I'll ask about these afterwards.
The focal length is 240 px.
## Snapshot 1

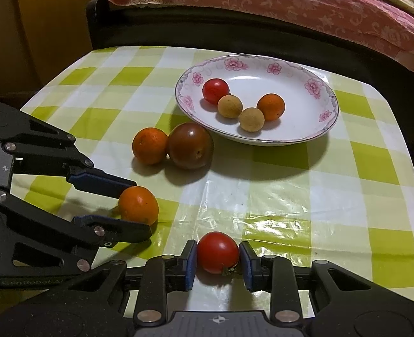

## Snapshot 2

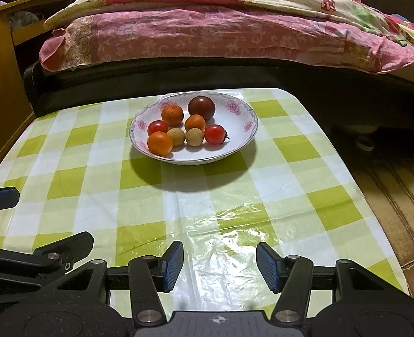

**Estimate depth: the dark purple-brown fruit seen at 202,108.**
I'd estimate 34.3 cm.

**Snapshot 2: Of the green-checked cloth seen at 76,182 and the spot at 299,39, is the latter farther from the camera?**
yes

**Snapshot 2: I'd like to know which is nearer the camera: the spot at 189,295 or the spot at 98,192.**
The spot at 189,295 sits closer.

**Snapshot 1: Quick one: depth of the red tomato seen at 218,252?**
Roughly 13.1 cm from the viewpoint.

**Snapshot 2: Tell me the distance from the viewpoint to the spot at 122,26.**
Around 37.0 cm.

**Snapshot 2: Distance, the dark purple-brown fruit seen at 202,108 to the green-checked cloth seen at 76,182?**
That's roughly 20.7 cm.

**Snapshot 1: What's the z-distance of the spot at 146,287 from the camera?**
About 7.2 cm.

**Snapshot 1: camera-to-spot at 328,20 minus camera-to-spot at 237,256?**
The spot at 328,20 is farther by 15.2 cm.

